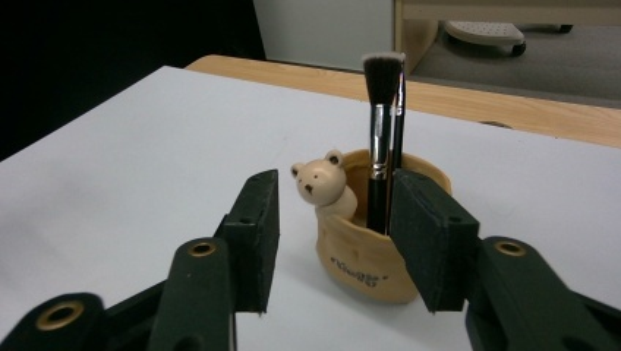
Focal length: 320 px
what is distance of point x=340, y=199 to the camera
Give it in centimetres. 17 centimeters
How far are point x=378, y=125 and point x=246, y=304 from each other? Give it in centimetres. 14 centimeters
Distance from camera to point x=378, y=125: does it exceed 15 centimeters? yes
Range to point x=194, y=275? Give it in centimetres. 6 centimeters
please estimate depth for point x=604, y=183
Give it in centimetres. 25 centimeters
Is distance camera to point x=191, y=104 smaller than 85 centimeters? yes
